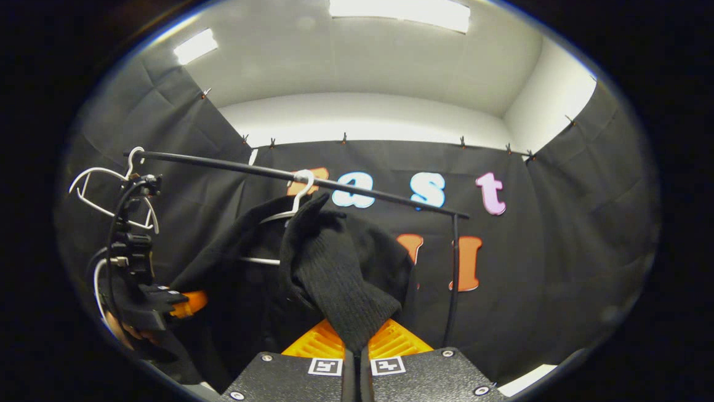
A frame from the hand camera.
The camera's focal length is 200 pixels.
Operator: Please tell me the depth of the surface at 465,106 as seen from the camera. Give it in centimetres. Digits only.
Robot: 205.8
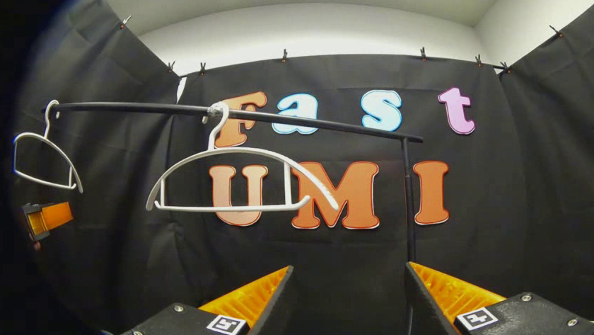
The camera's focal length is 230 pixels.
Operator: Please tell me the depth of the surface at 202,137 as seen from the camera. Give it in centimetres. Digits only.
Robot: 130.7
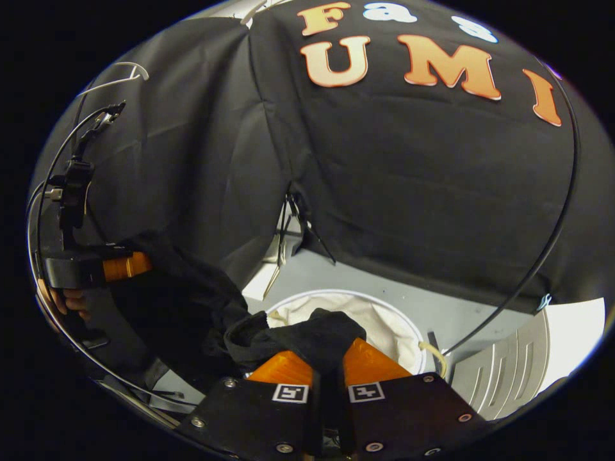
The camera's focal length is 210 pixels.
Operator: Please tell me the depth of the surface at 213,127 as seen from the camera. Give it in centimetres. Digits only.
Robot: 82.8
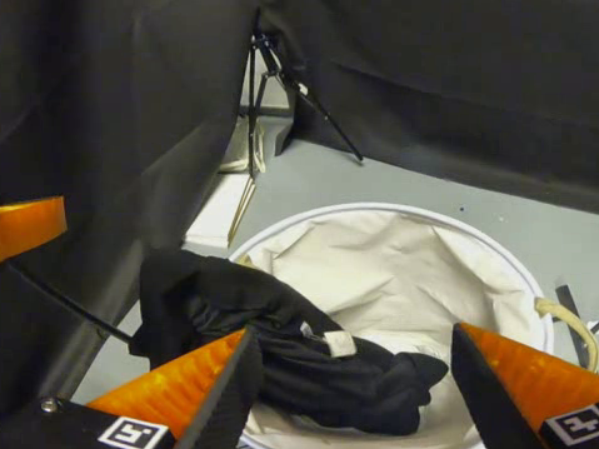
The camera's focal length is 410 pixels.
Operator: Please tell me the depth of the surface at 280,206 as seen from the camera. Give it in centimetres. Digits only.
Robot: 97.0
